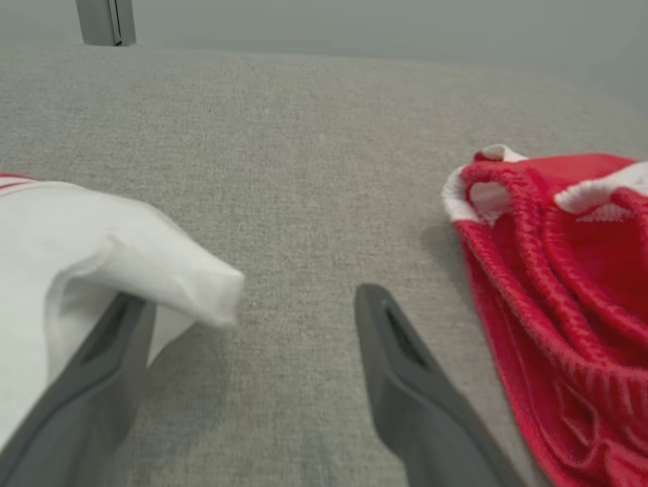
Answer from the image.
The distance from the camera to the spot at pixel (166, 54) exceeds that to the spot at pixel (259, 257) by 0.138 m.
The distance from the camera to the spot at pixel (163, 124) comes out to 0.245 m.
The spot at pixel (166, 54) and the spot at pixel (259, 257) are 0.202 m apart.
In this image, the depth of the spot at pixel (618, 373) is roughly 0.127 m.
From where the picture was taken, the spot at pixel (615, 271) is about 0.168 m away.
